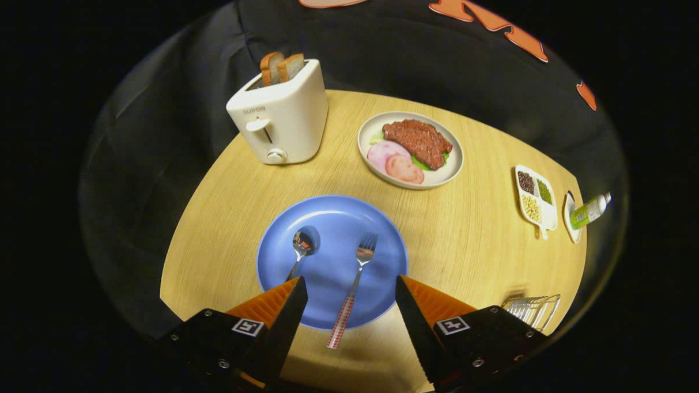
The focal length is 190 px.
[request] Say the depth of the spoon near 301,249.
[reply] The depth is 242 mm.
[request] What's the z-distance of the white toaster near 280,116 from the camera?
[reply] That's 227 mm.
[request] What distance is pixel 300,256 from the camera at?
[reply] The depth is 243 mm.
[request] How far off is the blue plate near 381,243 from whoever took this picture?
[reply] The camera is 251 mm from the blue plate near 381,243.
